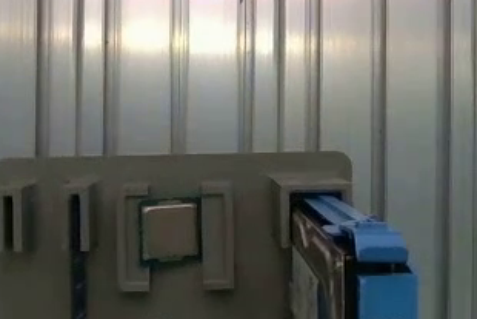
With the camera turned upside down around its lens axis, which side of the disk located at <356, 278> would the small square silver chip located at <171, 230> be on, right or left?
A) right
B) left
A) right
Does a leftward nudge carry the disk located at <356, 278> toward the centre or away from the centre of the image?
A) away from the centre
B) toward the centre
B) toward the centre
Suppose a sound pulse were emitted from the camera. Which would it hit sooner, the small square silver chip located at <171, 230> or the disk located at <356, 278>?
A) the disk
B) the small square silver chip
A) the disk
